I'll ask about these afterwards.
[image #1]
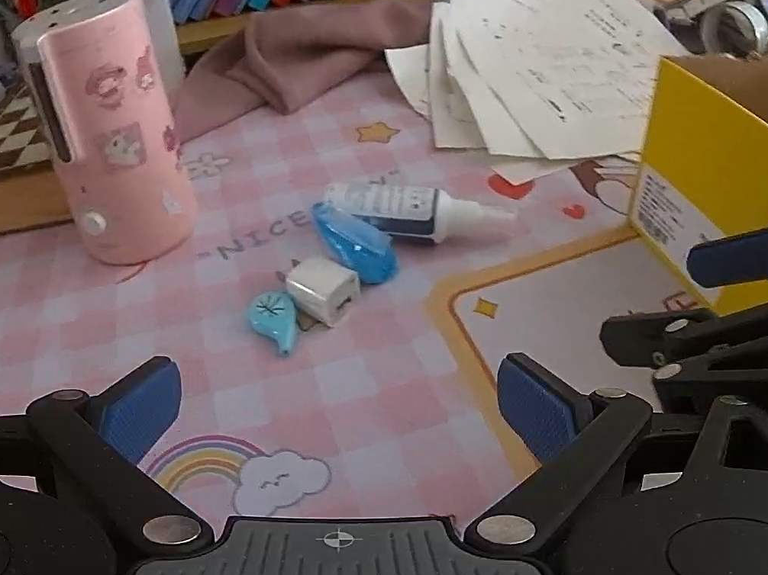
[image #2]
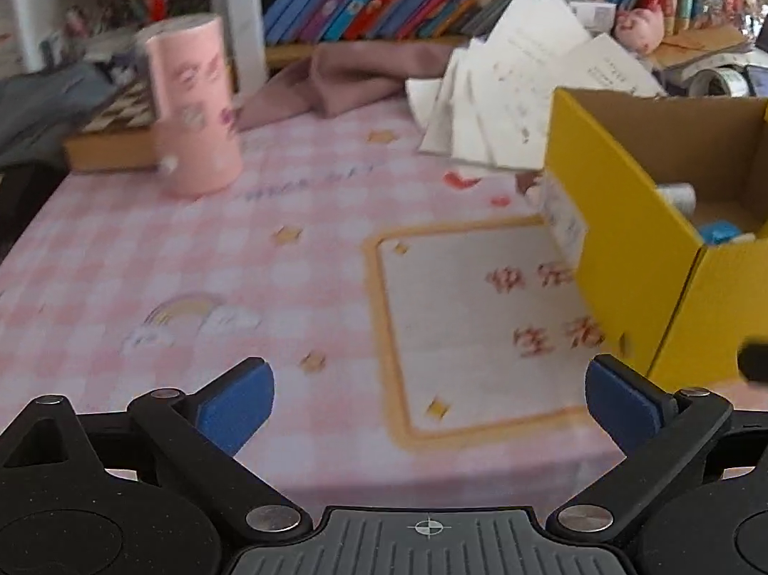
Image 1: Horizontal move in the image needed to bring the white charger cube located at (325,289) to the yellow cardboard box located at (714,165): right.
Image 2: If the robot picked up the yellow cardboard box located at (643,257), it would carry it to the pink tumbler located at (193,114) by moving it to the left in the frame.
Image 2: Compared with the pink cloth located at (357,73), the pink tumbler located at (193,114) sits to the left in the photo.
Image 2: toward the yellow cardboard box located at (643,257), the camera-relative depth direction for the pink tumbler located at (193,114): closer
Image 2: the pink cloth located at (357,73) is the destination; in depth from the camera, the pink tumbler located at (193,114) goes farther
